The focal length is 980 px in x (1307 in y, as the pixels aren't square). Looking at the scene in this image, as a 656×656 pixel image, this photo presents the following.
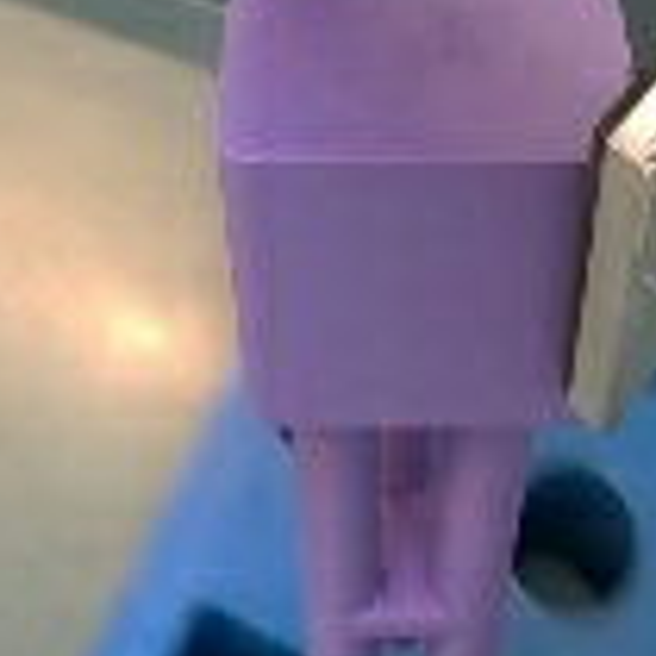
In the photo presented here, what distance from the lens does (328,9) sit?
131mm

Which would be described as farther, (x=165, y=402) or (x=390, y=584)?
(x=165, y=402)

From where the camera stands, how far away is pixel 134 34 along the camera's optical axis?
502 mm

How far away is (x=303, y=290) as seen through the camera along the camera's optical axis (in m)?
0.128

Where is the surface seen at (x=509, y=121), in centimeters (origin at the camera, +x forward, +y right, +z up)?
(11.7, 2.2, 1.8)

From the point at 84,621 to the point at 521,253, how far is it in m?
0.272

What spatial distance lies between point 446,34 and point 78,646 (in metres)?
0.271

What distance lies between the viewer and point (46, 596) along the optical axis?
0.359m

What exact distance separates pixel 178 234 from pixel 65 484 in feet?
0.331

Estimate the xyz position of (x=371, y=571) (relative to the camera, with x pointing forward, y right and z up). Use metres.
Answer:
(0.178, 0.008, -0.034)

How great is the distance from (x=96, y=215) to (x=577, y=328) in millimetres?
348

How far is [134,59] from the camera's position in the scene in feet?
1.616

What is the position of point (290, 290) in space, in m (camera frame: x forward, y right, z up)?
(0.128, -0.005, 0.003)

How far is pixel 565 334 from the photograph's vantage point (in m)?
0.129

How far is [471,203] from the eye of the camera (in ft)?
0.386

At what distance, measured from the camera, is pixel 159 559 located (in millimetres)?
308

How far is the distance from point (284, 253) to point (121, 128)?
14.32 inches

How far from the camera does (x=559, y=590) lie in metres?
0.348

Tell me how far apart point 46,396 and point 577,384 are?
0.308 m
